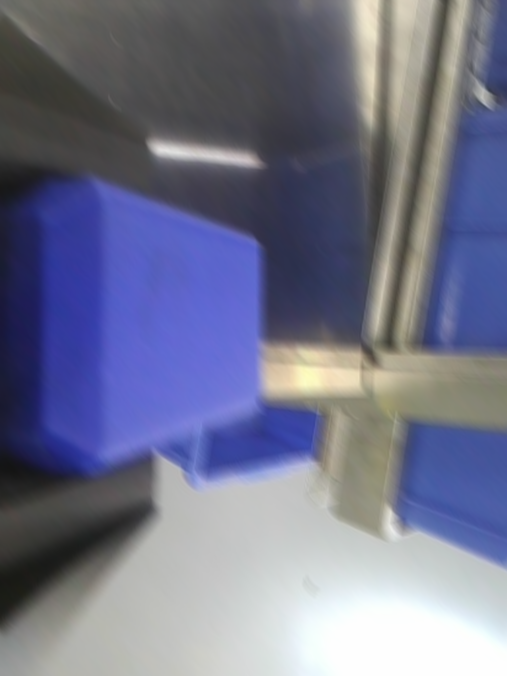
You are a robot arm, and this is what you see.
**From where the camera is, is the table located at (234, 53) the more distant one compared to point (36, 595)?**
yes

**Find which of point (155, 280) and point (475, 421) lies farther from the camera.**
point (475, 421)

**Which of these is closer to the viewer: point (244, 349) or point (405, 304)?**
point (244, 349)

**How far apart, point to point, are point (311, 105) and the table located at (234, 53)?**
11 cm

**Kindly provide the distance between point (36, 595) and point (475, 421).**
60 cm

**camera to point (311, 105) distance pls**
55 cm

